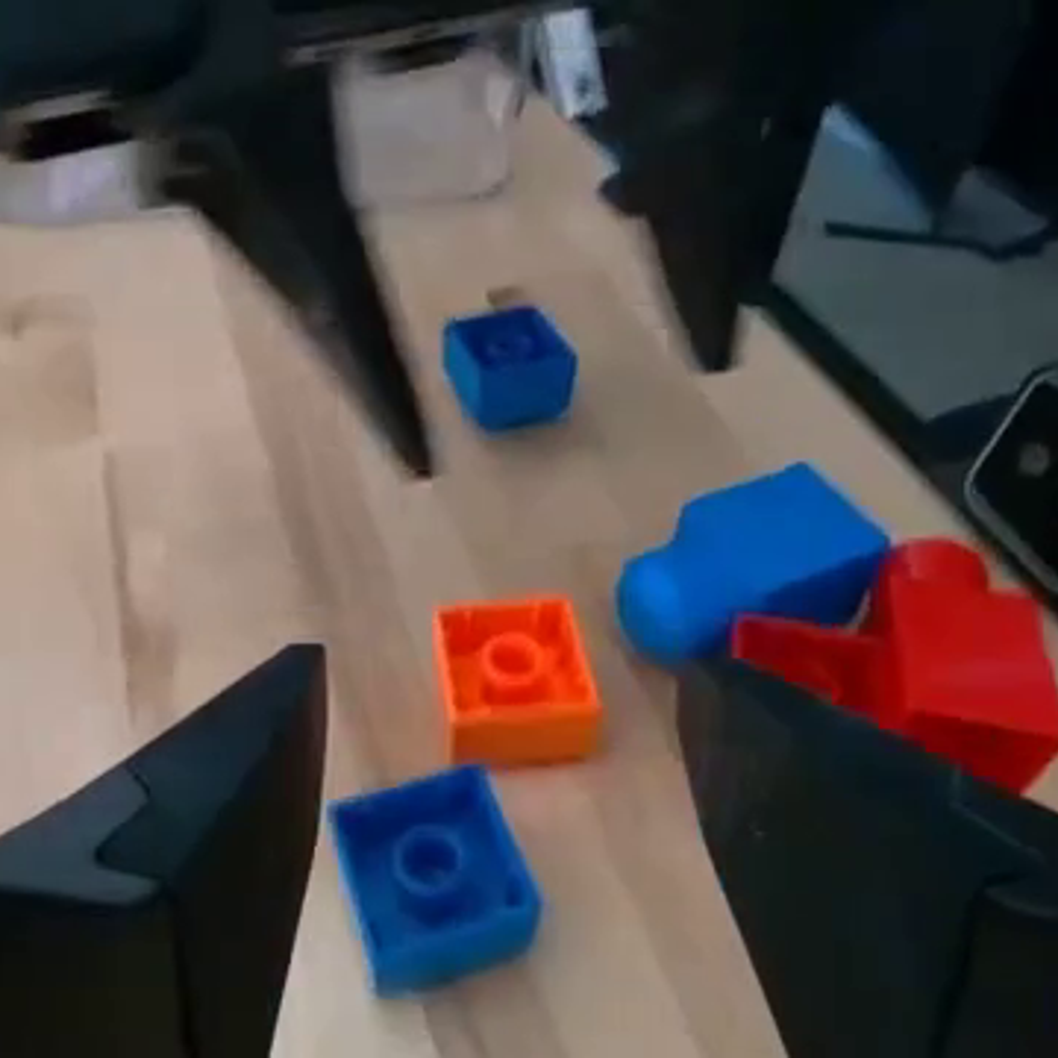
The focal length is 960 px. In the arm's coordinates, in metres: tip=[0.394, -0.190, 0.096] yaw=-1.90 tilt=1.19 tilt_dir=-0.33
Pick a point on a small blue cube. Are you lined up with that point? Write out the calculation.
Small blue cube: at (436, 871)
Going straight down, the gripper lands at: (463, 1038)
Offset right in the picture ≈ -0.005 m
Offset up in the picture ≈ 0.025 m
Picture right, in the arm's axes = (cos(yaw), sin(yaw)) = (cos(-1.90), sin(-1.90)) = (-0.323, -0.946)
Picture up, in the arm's axes = (-sin(yaw), cos(yaw)) = (0.946, -0.323)
Move = offset right · picture right + offset up · picture up = -0.005 · (-0.323, -0.946) + 0.025 · (0.946, -0.323) = (0.025, -0.003) m
Goal = tip + move = (0.394, -0.190) + (0.025, -0.003) = (0.419, -0.193) m
Distance to move = √(0.025² + (-0.003)²) = 0.025 m
Lined up (within 0.02 m)? 0.025 ≥ 0.02, so no
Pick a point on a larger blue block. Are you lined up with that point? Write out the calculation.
Larger blue block: at (762, 559)
Going straight down, the gripper lands at: (463, 1038)
Offset right in the picture ≈ 0.070 m
Offset up in the picture ≈ 0.092 m
Picture right, in the arm's axes = (cos(yaw), sin(yaw)) = (cos(-1.90), sin(-1.90)) = (-0.323, -0.946)
Picture up, in the arm's axes = (-sin(yaw), cos(yaw)) = (0.946, -0.323)
Move = offset right · picture right + offset up · picture up = 0.070 · (-0.323, -0.946) + 0.092 · (0.946, -0.323) = (0.064, -0.096) m
Goal = tip + move = (0.394, -0.190) + (0.064, -0.096) = (0.458, -0.286) m
Distance to move = √(0.064² + (-0.096)²) = 0.115 m
Lined up (within 0.02 m)? 0.115 ≥ 0.02, so no
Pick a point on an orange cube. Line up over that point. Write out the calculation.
Orange cube: at (518, 677)
Going straight down, the gripper lands at: (463, 1038)
Offset right in the picture ≈ 0.014 m
Offset up in the picture ≈ 0.071 m
Picture right, in the arm's axes = (cos(yaw), sin(yaw)) = (cos(-1.90), sin(-1.90)) = (-0.323, -0.946)
Picture up, in the arm's axes = (-sin(yaw), cos(yaw)) = (0.946, -0.323)
Move = offset right · picture right + offset up · picture up = 0.014 · (-0.323, -0.946) + 0.071 · (0.946, -0.323) = (0.063, -0.036) m
Goal = tip + move = (0.394, -0.190) + (0.063, -0.036) = (0.457, -0.226) m
Distance to move = √(0.063² + (-0.036)²) = 0.073 m
Lined up already (within 0.02 m)? 0.073 ≥ 0.02, so no
